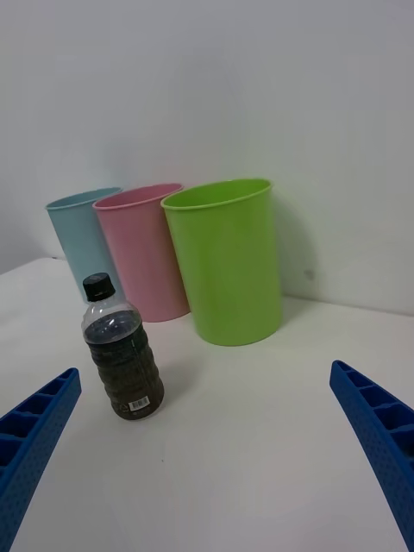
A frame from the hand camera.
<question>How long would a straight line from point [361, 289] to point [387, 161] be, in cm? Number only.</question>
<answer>19.8</answer>
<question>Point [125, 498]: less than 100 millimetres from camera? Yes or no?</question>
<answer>No.</answer>
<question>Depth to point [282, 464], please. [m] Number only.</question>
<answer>0.333</answer>
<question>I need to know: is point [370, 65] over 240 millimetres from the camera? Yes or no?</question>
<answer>Yes.</answer>
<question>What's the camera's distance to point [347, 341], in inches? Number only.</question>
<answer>19.0</answer>
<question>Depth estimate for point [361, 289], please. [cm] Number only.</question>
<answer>54.0</answer>
